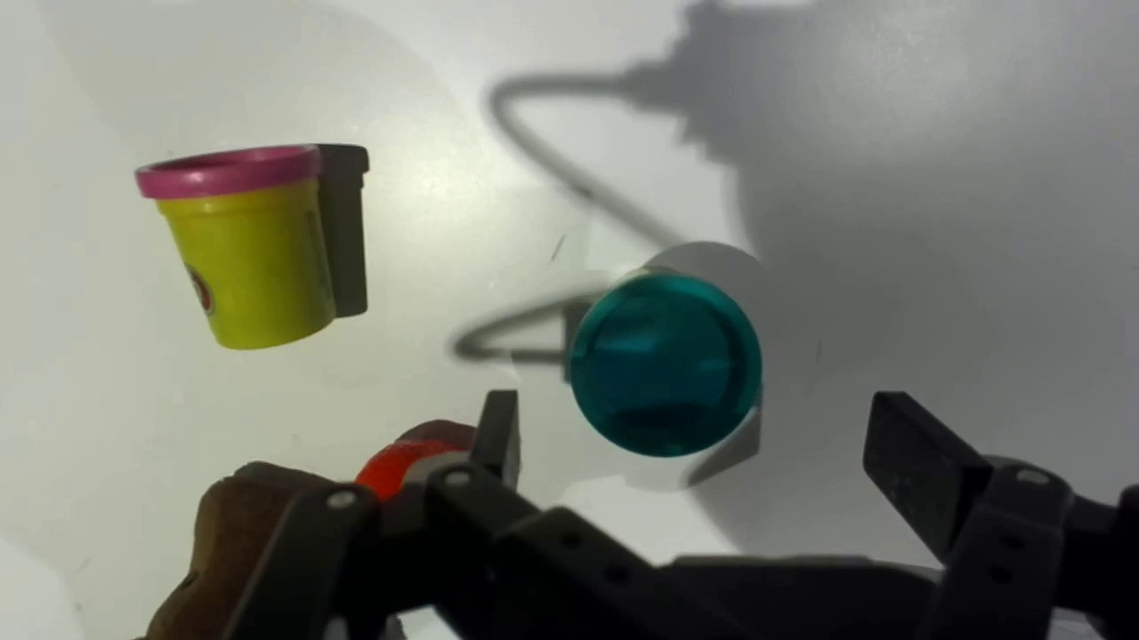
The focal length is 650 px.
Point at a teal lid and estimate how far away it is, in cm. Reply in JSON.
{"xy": [666, 363], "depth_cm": 17.6}
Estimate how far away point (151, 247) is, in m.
0.230
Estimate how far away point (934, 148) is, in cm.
20.6
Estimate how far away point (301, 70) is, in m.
0.210
